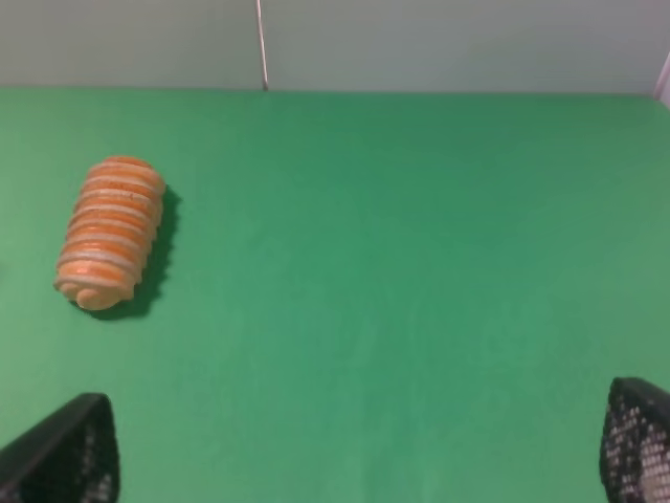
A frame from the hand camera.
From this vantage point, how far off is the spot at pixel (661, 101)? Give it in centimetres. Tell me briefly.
About 67.3 cm.
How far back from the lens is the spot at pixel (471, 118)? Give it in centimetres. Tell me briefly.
Roughly 64.4 cm from the viewpoint.
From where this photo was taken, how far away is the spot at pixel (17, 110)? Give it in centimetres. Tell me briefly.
65.1 cm or so.
